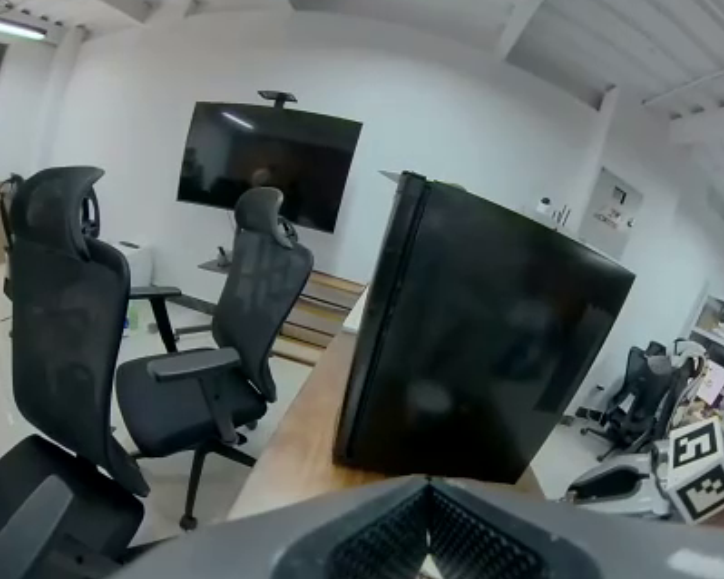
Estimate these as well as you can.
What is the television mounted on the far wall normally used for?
It is normally used for displaying video or other visual content.

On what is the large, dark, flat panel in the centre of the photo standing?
It is standing on a wooden tabletop.

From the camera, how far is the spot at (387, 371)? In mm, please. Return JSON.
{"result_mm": 380}

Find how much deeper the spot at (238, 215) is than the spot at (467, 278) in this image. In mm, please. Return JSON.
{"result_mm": 711}

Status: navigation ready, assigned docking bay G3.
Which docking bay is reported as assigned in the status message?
The assigned docking bay is G3.

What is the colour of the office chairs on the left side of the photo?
Black

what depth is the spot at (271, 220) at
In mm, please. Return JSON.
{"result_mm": 881}

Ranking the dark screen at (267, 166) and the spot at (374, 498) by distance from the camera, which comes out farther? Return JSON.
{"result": "dark screen at (267, 166)"}

